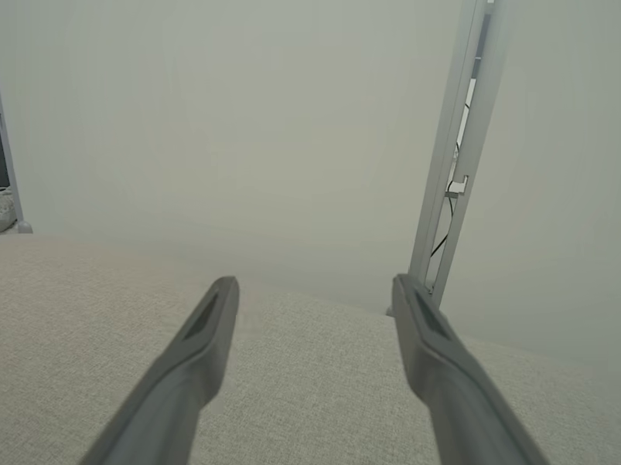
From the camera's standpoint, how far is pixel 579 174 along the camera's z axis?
1.904 ft

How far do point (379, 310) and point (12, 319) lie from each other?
0.581 meters

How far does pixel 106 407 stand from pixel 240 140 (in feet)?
1.802

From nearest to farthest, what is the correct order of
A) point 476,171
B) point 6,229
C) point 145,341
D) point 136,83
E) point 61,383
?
point 61,383 < point 145,341 < point 476,171 < point 136,83 < point 6,229

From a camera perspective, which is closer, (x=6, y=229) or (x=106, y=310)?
(x=106, y=310)

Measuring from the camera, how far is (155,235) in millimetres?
863

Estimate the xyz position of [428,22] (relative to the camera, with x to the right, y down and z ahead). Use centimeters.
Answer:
(18.4, -32.7, 58.0)

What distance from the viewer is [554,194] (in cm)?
60.1

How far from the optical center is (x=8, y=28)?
31.61 inches

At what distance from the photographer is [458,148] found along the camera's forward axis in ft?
2.096

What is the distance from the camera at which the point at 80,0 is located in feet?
2.402

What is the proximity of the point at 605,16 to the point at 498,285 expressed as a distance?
1.432 feet

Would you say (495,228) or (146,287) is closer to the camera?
(146,287)

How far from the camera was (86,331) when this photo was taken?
351 millimetres

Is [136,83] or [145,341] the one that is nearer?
[145,341]

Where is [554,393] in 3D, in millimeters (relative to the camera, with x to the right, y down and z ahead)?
(222, 147, 348)

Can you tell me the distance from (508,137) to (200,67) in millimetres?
556

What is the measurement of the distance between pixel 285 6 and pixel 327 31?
84 mm

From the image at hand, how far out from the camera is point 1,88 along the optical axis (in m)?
0.863

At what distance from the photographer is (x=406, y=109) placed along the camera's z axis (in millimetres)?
629

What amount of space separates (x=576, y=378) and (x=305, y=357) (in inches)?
10.79

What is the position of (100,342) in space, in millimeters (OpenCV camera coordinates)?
(-186, 98, 340)

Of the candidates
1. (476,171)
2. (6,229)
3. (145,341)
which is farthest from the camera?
(6,229)
